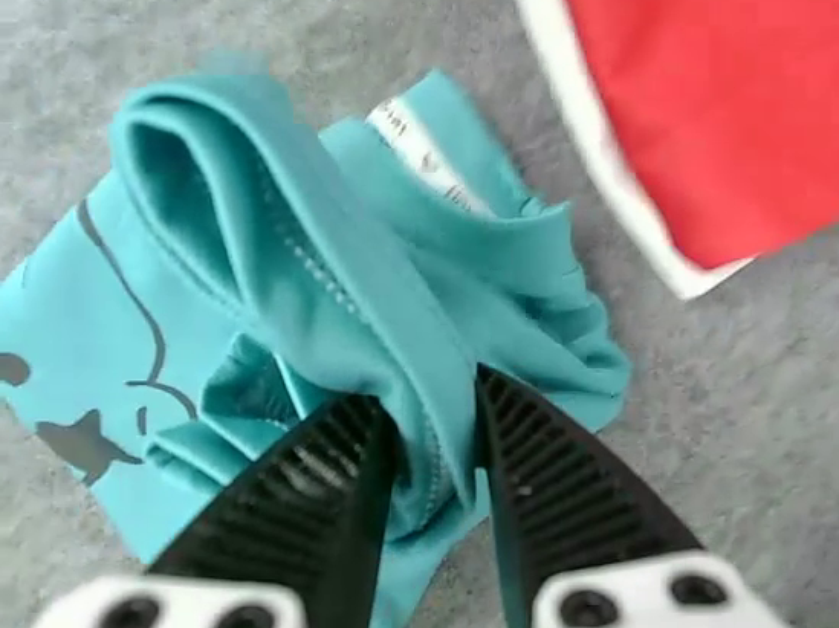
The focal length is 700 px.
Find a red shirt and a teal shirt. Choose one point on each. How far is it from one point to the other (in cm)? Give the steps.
Red shirt: at (749, 55), depth ~ 20.3 cm
Teal shirt: at (292, 257), depth ~ 11.8 cm
Offset in the image plane ~ 12.6 cm
Depth offset = 20.3 - 11.8 = 8.5 cm
Straight-line distance = sqrt(offset in the image plane**2 + depth offset**2) = sqrt(12.6**2 + 8.5**2) = 15.2 cm
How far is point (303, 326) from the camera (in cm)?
11.8
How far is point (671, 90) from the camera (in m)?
0.197
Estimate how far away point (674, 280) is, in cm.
22.2
